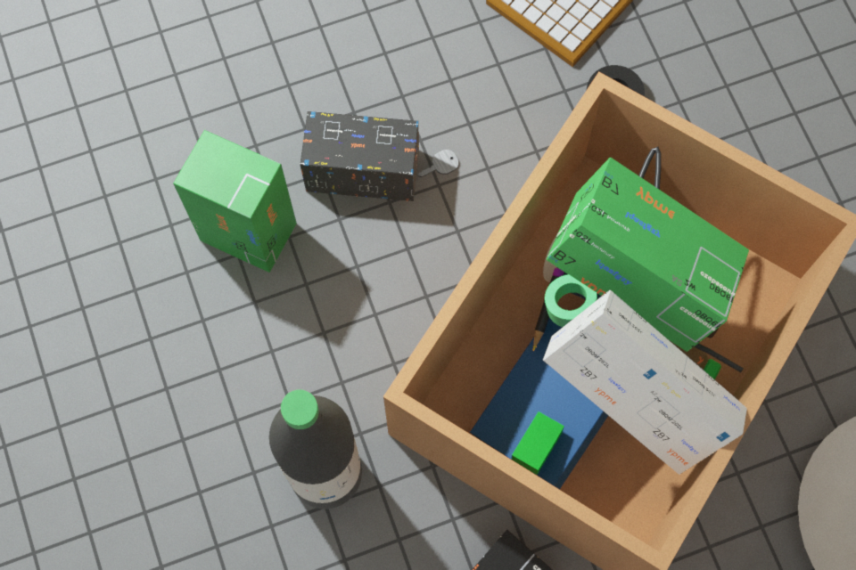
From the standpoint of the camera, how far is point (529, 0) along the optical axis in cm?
151.7

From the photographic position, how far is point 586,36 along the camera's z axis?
4.933ft

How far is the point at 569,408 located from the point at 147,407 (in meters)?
0.446

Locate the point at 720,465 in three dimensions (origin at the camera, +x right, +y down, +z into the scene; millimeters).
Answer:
(268, 165, 1191)

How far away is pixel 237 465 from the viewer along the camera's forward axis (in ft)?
4.466

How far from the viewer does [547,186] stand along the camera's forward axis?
4.387 feet

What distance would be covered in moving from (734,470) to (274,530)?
48.3 centimetres

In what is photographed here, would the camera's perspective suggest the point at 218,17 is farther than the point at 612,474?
Yes

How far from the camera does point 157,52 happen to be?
4.967ft

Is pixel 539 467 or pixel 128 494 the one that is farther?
pixel 128 494

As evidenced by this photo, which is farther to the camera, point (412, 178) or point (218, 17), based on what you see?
point (218, 17)

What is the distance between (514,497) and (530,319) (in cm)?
22.4

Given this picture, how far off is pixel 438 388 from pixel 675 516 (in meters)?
0.295

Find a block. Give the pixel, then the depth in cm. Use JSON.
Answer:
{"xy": [537, 443], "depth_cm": 127.8}

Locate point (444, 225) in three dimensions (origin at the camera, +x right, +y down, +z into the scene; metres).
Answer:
(0.018, -0.066, 1.446)

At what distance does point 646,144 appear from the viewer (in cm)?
136.3

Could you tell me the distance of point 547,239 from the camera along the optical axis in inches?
56.63

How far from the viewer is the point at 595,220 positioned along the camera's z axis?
1.189 m
